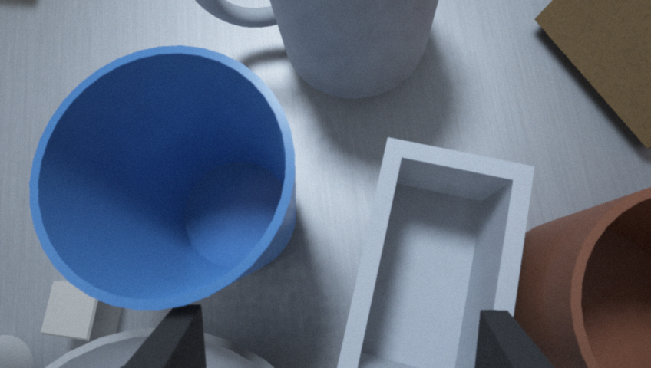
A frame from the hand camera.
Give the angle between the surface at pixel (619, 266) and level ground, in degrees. 0
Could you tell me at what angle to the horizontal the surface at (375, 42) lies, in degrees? 90
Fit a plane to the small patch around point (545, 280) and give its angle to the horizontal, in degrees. 90
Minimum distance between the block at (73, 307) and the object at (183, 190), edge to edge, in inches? 1.3
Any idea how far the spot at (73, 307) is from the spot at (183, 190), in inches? 2.9
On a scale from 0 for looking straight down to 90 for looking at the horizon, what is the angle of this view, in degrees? 14
